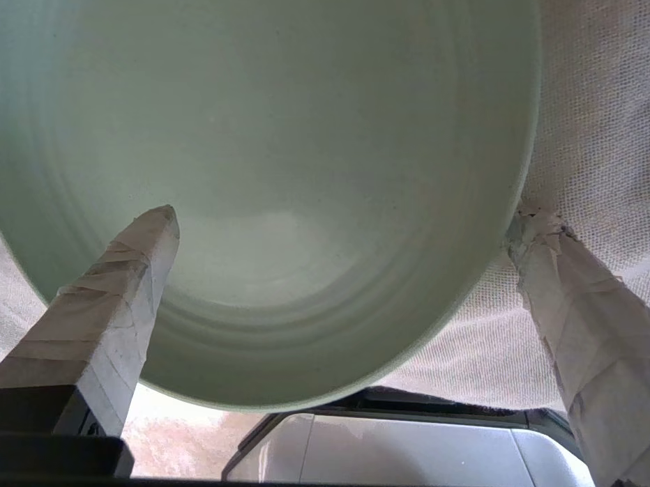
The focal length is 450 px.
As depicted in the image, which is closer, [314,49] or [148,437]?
[314,49]

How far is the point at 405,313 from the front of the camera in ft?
0.486

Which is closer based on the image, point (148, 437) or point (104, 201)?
point (104, 201)

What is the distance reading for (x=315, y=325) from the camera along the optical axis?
16.8 cm

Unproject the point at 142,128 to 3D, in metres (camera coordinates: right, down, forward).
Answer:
(-0.070, -0.044, 0.169)

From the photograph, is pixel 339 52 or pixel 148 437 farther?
pixel 148 437

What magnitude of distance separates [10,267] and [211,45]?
119mm

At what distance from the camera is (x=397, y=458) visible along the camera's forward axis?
0.431 m

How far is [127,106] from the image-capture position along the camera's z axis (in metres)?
0.166

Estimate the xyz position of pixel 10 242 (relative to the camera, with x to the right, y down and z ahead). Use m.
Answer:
(-0.122, -0.001, 0.168)

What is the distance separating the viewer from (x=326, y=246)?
6.72 inches

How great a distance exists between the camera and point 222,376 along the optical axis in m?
0.161

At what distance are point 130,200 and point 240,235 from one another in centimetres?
4.7

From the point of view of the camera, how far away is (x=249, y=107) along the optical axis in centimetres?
16.2

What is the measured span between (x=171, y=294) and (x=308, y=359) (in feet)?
0.200

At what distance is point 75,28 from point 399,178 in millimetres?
128

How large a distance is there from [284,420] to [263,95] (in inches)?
15.09

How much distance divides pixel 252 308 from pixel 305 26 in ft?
0.346

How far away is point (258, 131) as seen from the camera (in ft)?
0.538

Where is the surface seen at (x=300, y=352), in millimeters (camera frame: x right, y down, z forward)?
(-9, 40, 164)

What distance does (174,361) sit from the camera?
0.164m
